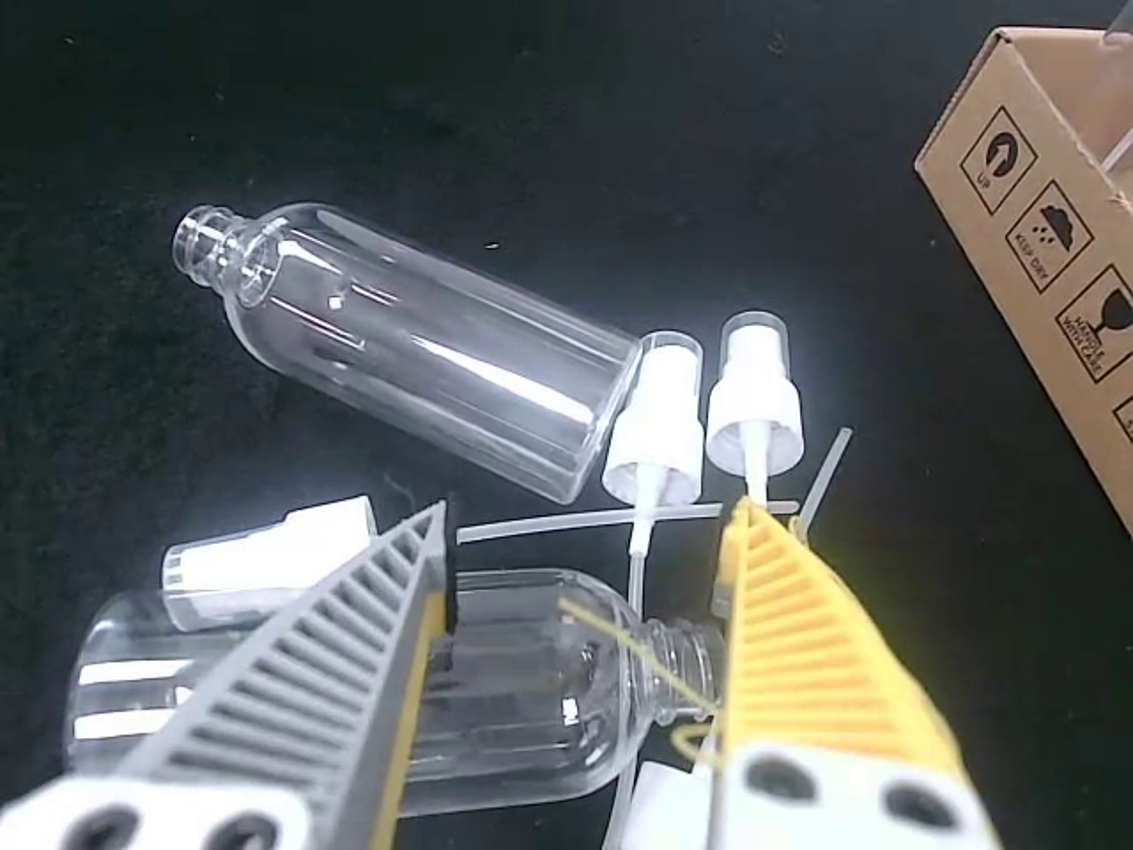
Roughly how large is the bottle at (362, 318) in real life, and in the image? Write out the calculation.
True size ≈ 12.1 cm
Endpoints: (175, 237), (608, 426)
Apparent size = sqrt((608 - 175)^2 + (426 - 237)^2) = 472 px
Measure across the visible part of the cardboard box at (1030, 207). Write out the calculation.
True size ≈ 13.3 cm
Endpoints: (994, 34), (1080, 447)
Apparent size = sqrt((1080 - 994)^2 + (447 - 34)^2) = 422 px
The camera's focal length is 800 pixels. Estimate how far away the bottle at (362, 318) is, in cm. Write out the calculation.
Distance from the camera = focal length * true size / apparent size = 800 * 12.1 / 472 = 20.5 cm
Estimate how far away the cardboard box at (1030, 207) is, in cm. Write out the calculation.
Distance from the camera = focal length * true size / apparent size = 800 * 13.3 / 422 = 25.2 cm
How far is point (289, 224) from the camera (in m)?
0.205
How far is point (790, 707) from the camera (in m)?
0.090
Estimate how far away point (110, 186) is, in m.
0.251
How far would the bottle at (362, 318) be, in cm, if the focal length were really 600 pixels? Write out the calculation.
Distance from the camera = focal length * true size / apparent size = 600 * 12.1 / 472 = 15.4 cm
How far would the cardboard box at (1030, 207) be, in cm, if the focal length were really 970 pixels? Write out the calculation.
Distance from the camera = focal length * true size / apparent size = 970 * 13.3 / 422 = 30.6 cm
